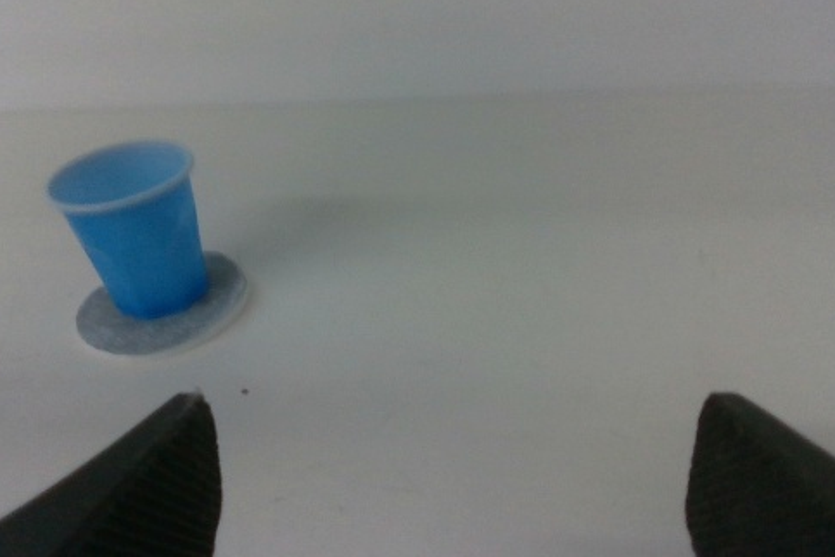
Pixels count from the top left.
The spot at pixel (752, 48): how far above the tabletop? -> Measured up from the tabletop, the spot at pixel (752, 48) is at 1.3 inches.
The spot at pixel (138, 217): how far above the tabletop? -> The spot at pixel (138, 217) is 2.7 inches above the tabletop.
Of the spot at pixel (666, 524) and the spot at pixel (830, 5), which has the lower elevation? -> The one that's lower is the spot at pixel (666, 524).
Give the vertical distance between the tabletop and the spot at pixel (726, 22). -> The spot at pixel (726, 22) is 2.1 inches above the tabletop.
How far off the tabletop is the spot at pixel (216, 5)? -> Measured up from the tabletop, the spot at pixel (216, 5) is at 3.5 inches.
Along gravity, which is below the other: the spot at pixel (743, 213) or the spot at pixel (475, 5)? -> The one that's lower is the spot at pixel (743, 213).
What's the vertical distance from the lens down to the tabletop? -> The lens's height over the tabletop is 9.2 inches.
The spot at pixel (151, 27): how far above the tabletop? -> The spot at pixel (151, 27) is 2.9 inches above the tabletop.
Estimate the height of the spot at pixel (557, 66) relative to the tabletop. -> The spot at pixel (557, 66) is 1.1 inches above the tabletop.
